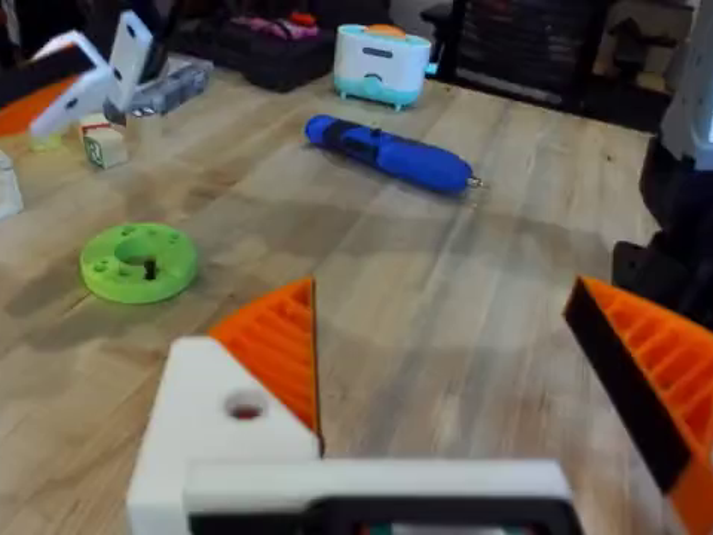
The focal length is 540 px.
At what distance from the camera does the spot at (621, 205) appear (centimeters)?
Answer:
65.5
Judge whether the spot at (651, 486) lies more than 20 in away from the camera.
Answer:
Nope.
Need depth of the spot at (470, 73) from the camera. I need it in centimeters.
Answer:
188.1
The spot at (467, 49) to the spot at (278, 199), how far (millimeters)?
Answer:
1523
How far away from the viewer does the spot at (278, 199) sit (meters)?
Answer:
0.552
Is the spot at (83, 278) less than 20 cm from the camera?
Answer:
Nope.
